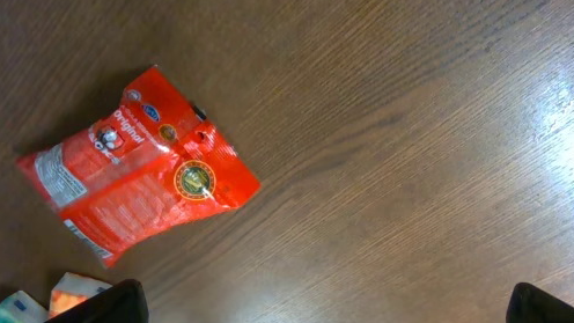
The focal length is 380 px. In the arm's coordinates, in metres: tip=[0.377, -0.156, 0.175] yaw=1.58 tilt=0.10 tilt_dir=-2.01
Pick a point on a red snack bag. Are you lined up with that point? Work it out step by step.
Red snack bag: at (147, 173)
Where the gripper would land: (349, 116)
Error right in the image: about -0.135 m
Error up in the image: about -0.034 m
Image right, in the arm's axes = (cos(yaw), sin(yaw)) = (cos(1.58), sin(1.58)) = (-0.009, 1.000)
Image up, in the arm's axes = (-sin(yaw), cos(yaw)) = (-1.000, -0.009)
Move = error right * image right + error up * image up = -0.135 * (-0.009, 1.000) + (-0.034) * (-1.000, -0.009) = (0.035, -0.135) m
New position = tip + move = (0.377, -0.156) + (0.035, -0.135) = (0.412, -0.291) m
Length of the move = sqrt(0.035^2 + (-0.135)^2) = 0.139 m
Lined up (within 0.02 m)? 0.139 >= 0.02, so no
